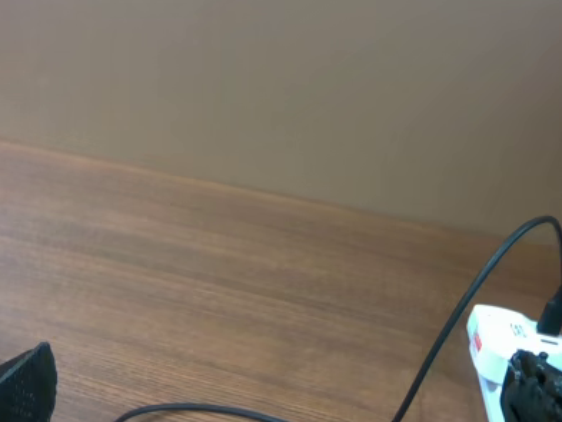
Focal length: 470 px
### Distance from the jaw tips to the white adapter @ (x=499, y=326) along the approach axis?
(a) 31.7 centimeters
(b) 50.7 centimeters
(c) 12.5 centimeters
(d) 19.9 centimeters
d

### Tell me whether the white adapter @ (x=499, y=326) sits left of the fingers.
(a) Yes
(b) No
b

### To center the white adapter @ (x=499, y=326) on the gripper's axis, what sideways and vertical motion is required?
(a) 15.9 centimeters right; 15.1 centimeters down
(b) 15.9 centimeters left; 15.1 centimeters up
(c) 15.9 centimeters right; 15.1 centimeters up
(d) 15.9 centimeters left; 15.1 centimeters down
a

